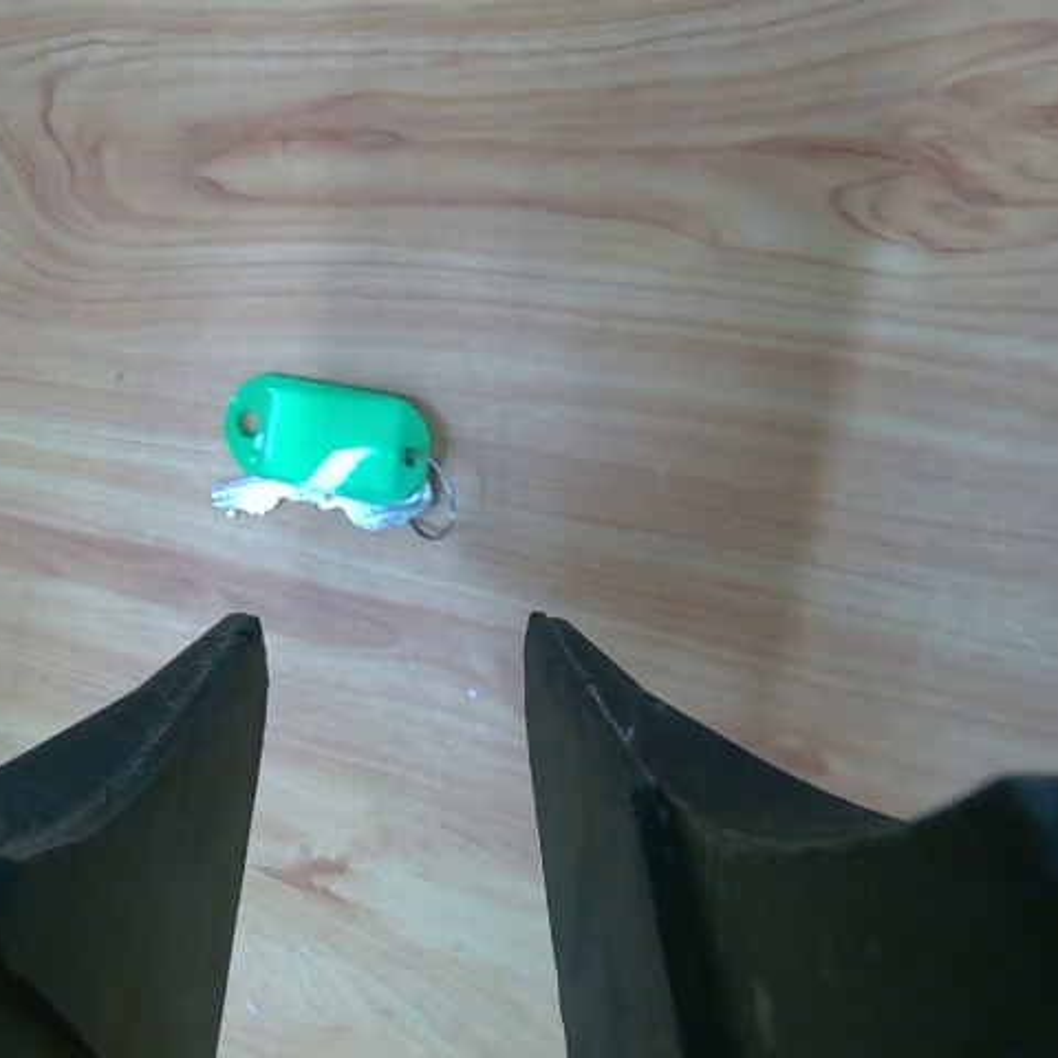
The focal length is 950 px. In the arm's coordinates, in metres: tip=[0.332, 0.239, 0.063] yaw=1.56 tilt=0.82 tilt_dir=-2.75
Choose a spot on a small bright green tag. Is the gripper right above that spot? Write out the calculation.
Small bright green tag: pixel (329, 435)
Going straight down, the gripper lands at: (460, 582)
Error right in the picture ≈ -0.025 m
Error up in the picture ≈ 0.030 m
Picture right, in the arm's axes = (cos(yaw), sin(yaw)) = (cos(1.56), sin(1.56)) = (0.011, 1.000)
Picture up, in the arm's axes = (-sin(yaw), cos(yaw)) = (-1.000, 0.011)
Move = error right * picture right + error up * picture up = -0.025 * (0.011, 1.000) + 0.030 * (-1.000, 0.011) = (-0.030, -0.025) m
Target = tip + move = (0.332, 0.239) + (-0.030, -0.025) = (0.302, 0.214) m
Length of the move = sqrt((-0.030)^2 + (-0.025)^2) = 0.039 m
Lined up (within 0.02 m)? 0.039 >= 0.02, so no
